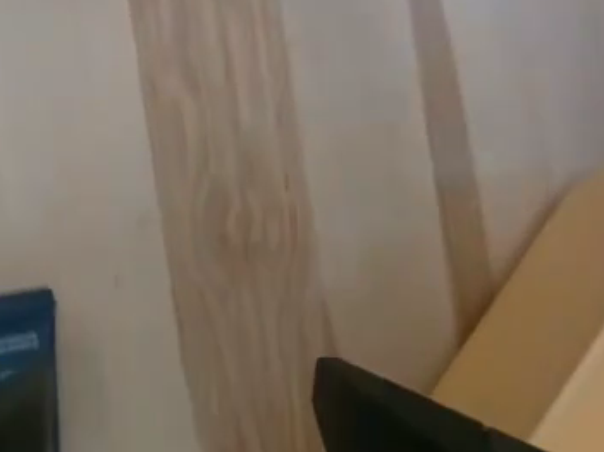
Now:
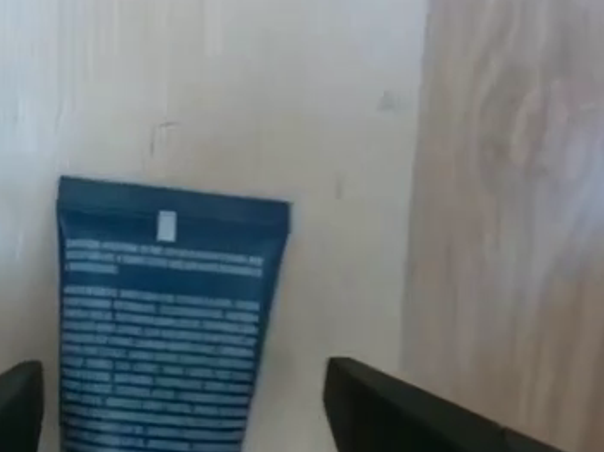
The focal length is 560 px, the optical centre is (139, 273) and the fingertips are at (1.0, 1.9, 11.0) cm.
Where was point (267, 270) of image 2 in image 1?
[44, 341]
